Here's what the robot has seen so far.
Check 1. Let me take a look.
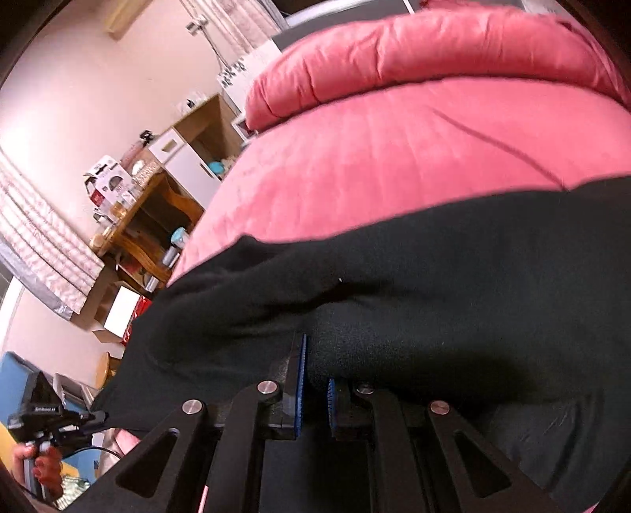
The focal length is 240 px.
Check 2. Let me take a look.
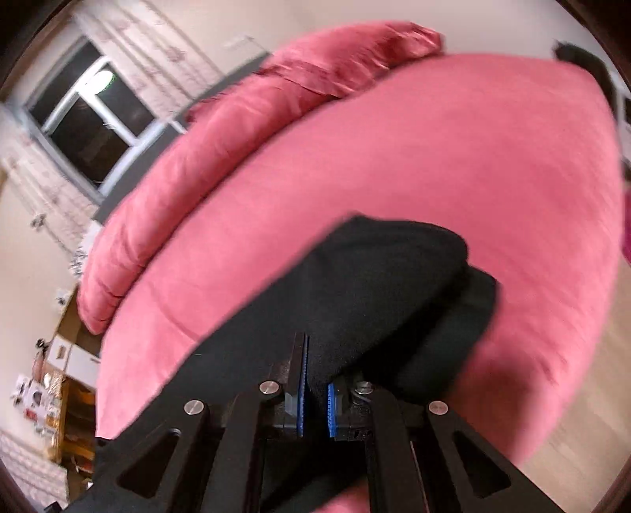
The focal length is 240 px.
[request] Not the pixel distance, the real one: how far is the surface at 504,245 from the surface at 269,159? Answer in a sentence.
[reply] The distance is about 527 mm.
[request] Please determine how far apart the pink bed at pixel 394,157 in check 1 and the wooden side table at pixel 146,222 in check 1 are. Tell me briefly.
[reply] Approximately 1563 mm.
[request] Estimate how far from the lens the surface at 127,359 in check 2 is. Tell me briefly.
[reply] 402 mm or so.
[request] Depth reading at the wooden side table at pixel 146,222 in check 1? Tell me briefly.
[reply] Maybe 1269 mm.
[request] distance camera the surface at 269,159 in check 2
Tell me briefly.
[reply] 533 mm, roughly.
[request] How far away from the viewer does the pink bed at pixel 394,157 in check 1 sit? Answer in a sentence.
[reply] It's roughly 264 mm from the lens.
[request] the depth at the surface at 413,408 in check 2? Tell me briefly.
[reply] 64 mm.
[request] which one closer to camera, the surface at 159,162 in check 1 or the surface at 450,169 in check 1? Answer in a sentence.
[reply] It's the surface at 450,169 in check 1.
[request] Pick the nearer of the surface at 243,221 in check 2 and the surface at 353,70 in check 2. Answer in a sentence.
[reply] The nearer one is the surface at 243,221 in check 2.
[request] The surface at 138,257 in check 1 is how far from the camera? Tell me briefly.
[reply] Estimated at 973 mm.
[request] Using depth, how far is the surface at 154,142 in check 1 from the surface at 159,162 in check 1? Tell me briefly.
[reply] Roughly 154 mm.
